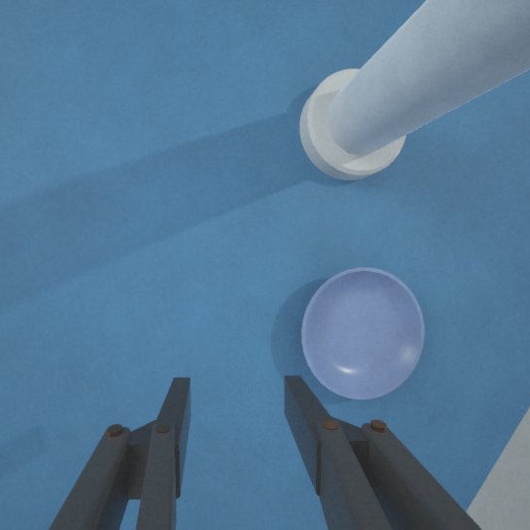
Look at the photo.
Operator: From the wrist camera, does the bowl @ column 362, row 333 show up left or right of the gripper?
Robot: Right.
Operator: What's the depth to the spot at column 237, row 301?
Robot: 28.4 cm.
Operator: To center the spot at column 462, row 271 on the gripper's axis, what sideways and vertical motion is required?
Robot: 22.3 cm right, then 3.6 cm up.
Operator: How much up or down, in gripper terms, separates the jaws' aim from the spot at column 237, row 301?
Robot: 1.4 cm up.
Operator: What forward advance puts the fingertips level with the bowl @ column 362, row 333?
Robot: 14.5 cm.
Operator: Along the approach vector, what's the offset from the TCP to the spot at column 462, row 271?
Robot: 16.7 cm.
